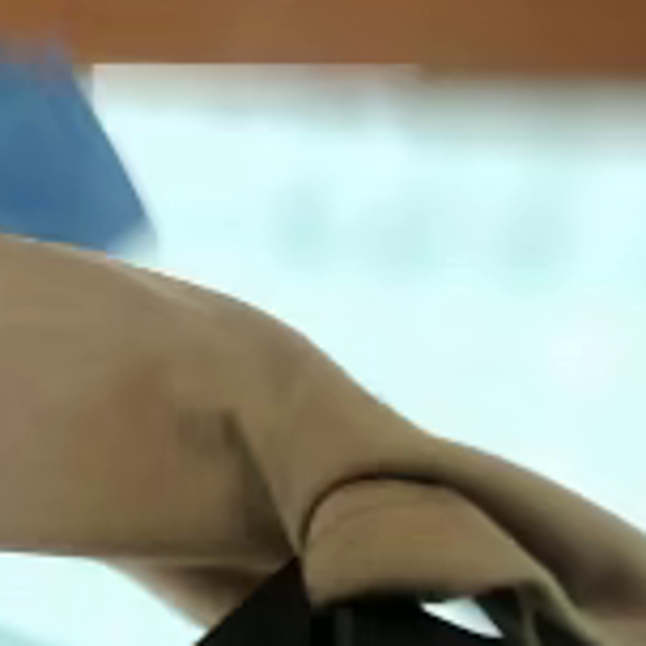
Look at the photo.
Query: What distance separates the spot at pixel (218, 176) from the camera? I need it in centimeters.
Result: 72.3 centimeters.
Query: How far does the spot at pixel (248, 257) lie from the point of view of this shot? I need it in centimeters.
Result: 68.2 centimeters.
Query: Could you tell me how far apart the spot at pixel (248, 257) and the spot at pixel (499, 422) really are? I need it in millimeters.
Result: 223 millimeters.
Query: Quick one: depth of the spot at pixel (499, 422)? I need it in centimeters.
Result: 55.7 centimeters.
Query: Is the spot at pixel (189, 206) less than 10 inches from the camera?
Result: No.
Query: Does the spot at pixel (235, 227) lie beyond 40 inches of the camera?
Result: No.
